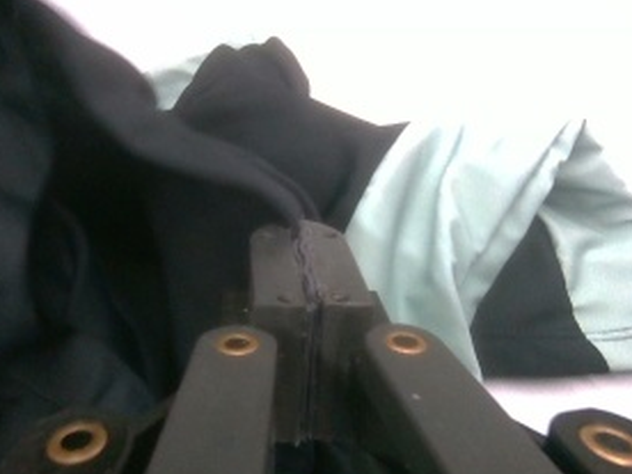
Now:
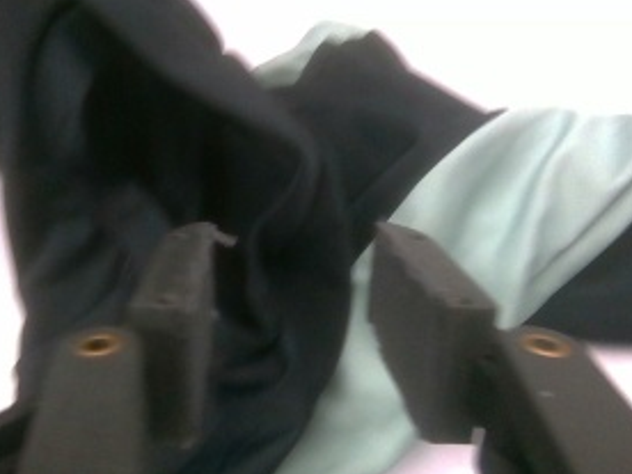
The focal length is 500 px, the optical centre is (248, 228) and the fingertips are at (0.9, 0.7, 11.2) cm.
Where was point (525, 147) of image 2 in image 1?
[429, 165]
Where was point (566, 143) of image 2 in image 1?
[461, 156]
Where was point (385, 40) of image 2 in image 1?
[284, 50]
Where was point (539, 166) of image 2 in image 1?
[443, 183]
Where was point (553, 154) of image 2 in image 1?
[452, 168]
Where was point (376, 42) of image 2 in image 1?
[274, 51]
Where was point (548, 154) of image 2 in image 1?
[448, 169]
